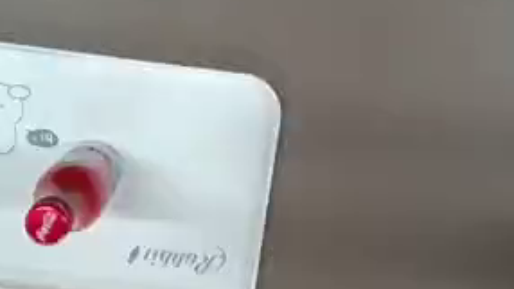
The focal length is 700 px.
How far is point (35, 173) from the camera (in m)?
0.62
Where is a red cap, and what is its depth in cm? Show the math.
Location: (49, 218)
Edge pixels: (31, 238), (66, 204)
Span in pixels = √((66 - 31)² + (238 - 204)²) = 49 px
Actual span ≈ 3.0 cm
Distance = focal length × actual span / span in pixels = 700 × 3.0 / 49 = 42.9 cm
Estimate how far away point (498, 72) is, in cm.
60.7
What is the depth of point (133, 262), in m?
0.63
